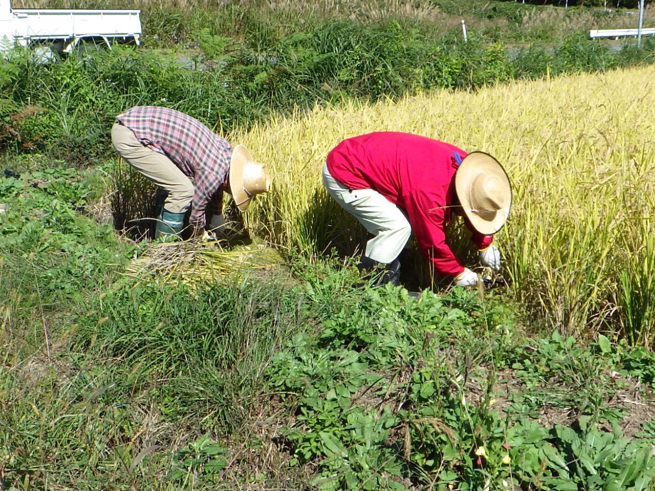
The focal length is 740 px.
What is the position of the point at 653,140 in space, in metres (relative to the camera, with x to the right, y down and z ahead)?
(2.26, -0.73, 5.03)

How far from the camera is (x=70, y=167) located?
257 inches

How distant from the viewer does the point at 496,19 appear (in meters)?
29.0

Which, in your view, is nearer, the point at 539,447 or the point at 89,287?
the point at 539,447

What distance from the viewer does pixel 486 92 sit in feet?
26.5

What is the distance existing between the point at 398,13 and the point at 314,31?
5.52m

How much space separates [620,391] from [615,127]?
10.1ft

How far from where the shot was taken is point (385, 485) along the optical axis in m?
2.69

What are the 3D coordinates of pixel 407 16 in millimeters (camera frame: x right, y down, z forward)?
(1563, -4485, 14374)

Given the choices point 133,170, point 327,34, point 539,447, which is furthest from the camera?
point 327,34

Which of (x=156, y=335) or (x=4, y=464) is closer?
(x=4, y=464)

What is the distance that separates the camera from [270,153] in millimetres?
5386

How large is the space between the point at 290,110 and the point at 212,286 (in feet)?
15.1

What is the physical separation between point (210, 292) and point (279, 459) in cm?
101

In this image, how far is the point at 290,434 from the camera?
293 centimetres

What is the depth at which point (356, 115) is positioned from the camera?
6289mm

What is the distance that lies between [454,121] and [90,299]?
333cm

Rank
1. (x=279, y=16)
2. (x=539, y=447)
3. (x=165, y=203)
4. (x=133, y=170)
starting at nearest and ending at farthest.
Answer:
(x=539, y=447)
(x=165, y=203)
(x=133, y=170)
(x=279, y=16)

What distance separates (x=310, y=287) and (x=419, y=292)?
624 millimetres

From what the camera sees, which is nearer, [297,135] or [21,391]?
[21,391]

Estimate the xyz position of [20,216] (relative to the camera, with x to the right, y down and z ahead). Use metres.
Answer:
(-2.10, -0.20, 5.16)

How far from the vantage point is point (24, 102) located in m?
7.15

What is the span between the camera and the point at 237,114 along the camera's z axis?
7417 millimetres
